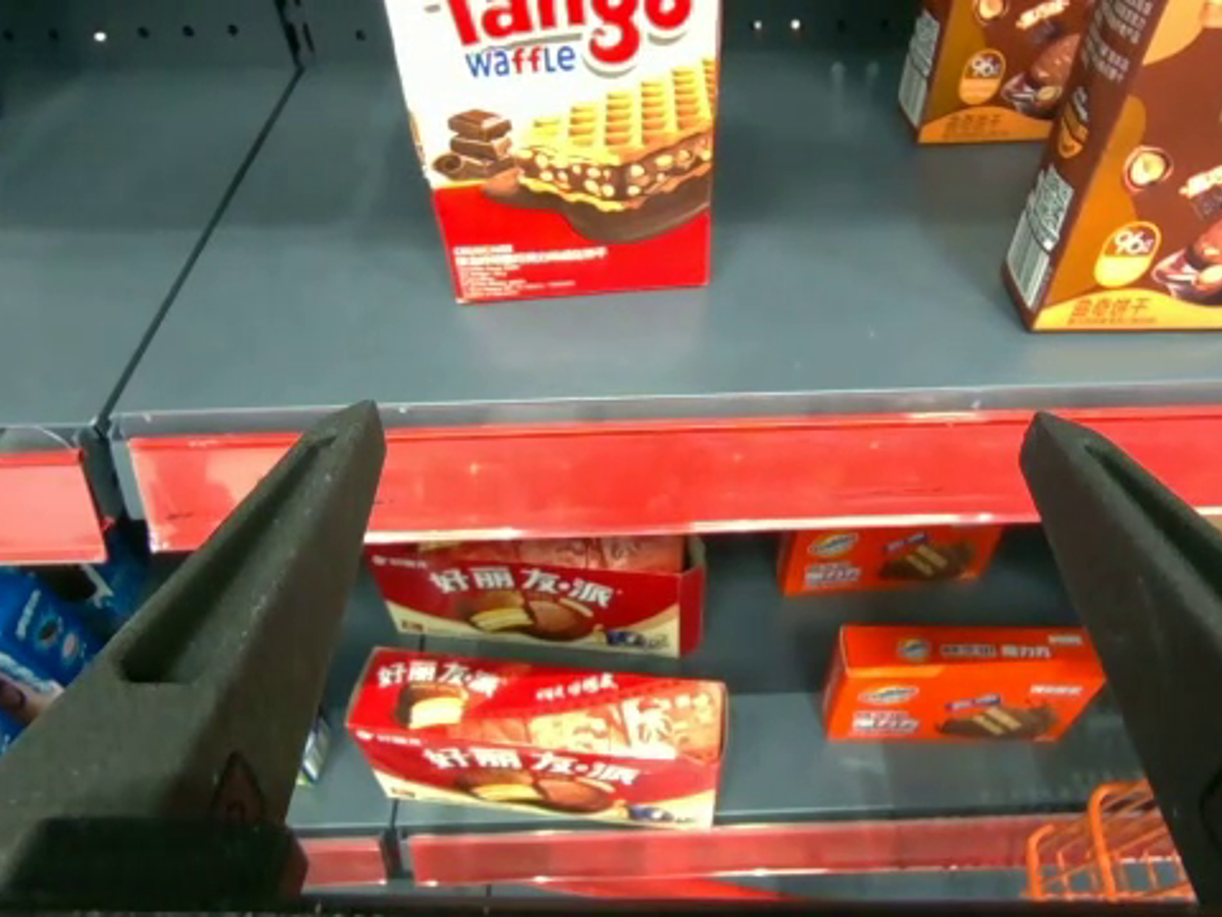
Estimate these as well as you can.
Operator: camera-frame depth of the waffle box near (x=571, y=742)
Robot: 50.0 centimeters
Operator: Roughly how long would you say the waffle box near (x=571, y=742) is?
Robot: 23.0 centimeters
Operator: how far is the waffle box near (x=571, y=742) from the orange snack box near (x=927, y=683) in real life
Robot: 24.3 centimeters
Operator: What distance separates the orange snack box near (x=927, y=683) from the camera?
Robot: 55.9 centimeters
